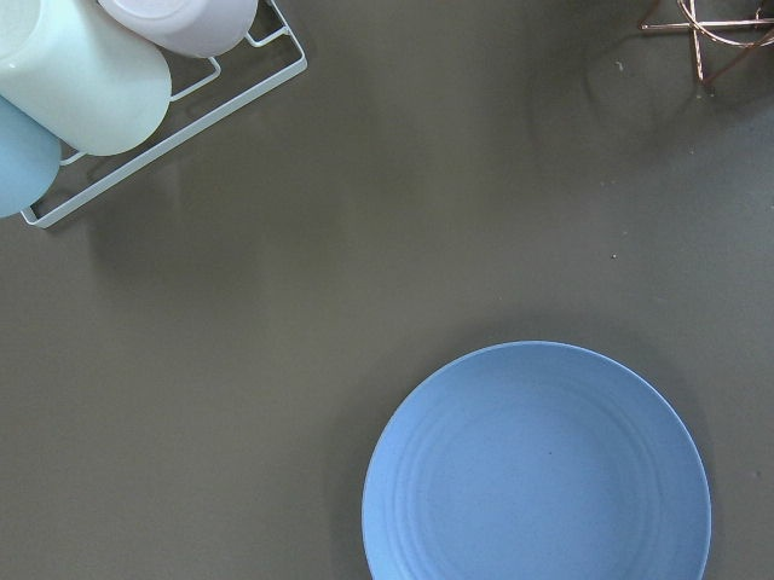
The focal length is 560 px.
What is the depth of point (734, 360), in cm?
39.4
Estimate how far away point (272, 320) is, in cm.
40.0
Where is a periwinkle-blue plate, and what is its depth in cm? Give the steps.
Position in the image: (538, 467)
Endpoints: (370, 460), (702, 460)
Size in the image = 702 - 370 = 332 px
Real size ≈ 21.9 cm
Distance = focal length × real size / size in the image = 560 × 21.9 / 332 = 36.9 cm
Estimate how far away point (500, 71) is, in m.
0.407
